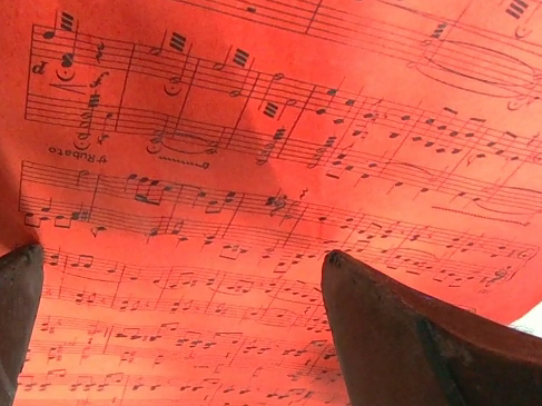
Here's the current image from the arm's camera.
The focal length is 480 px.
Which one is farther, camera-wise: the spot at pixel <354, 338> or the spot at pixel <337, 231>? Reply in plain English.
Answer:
I'd go with the spot at pixel <337, 231>.
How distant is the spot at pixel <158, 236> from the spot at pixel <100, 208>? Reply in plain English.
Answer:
I get 0.021 m.
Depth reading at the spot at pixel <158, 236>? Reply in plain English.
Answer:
Approximately 0.145 m.
